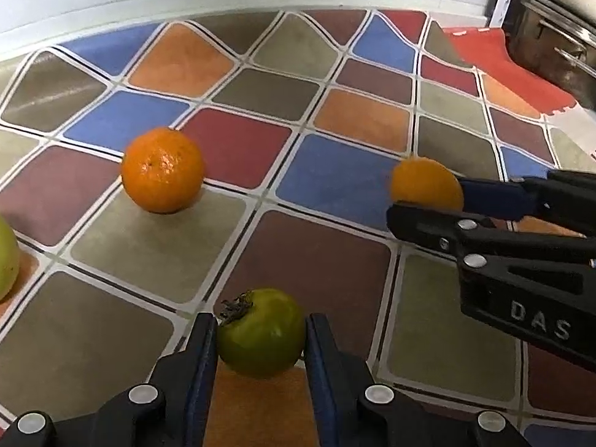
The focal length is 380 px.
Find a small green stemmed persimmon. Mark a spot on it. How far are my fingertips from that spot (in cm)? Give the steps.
Where the fingertips would meet: at (259, 327), depth: about 13.1 cm
Small green stemmed persimmon: at (263, 331), depth: about 10.7 cm
Forward = object depth - fingertip depth = 10.7 - 13.1 = -2.4 cm
Right of the fingertips: about 0.1 cm
Down from the fingertips: about -0.5 cm
Total distance = sqrt(forward^2 + right^2 + down^2) = sqrt((-2.4)^2 + 0.1^2 + (-0.5)^2) = 2.5 cm
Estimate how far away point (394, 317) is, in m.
0.157
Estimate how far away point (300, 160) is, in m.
0.224
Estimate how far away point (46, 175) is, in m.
0.200
